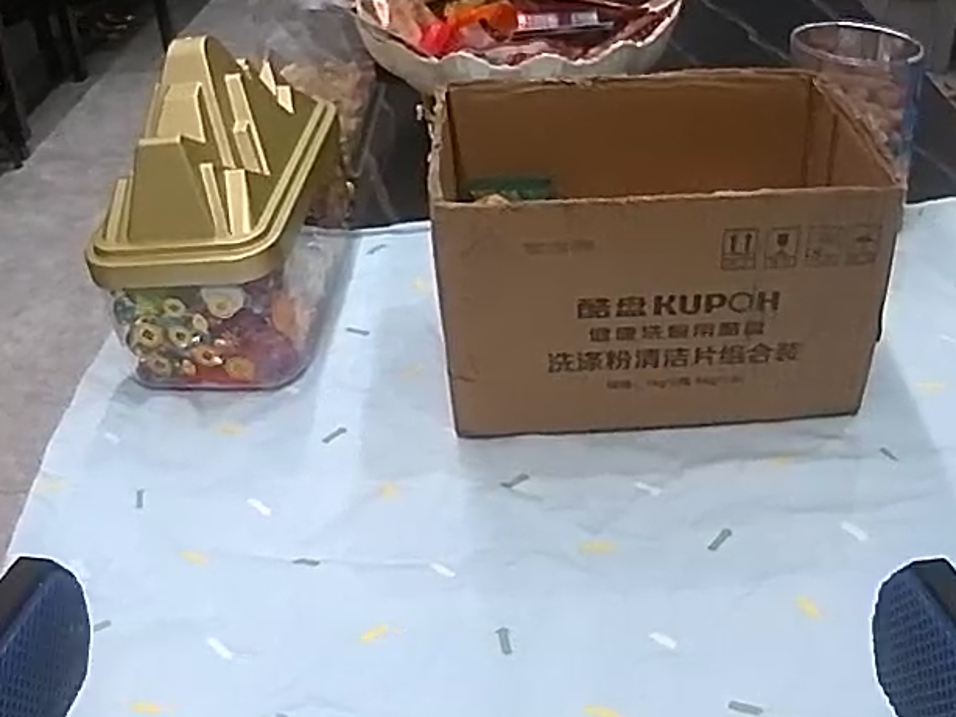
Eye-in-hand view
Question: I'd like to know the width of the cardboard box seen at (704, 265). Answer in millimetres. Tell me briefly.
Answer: Close to 230 millimeters.

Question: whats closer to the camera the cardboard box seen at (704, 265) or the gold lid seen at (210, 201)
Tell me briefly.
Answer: Going with the cardboard box.

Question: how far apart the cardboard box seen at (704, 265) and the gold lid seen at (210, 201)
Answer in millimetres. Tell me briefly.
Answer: They're about 273 millimeters apart.

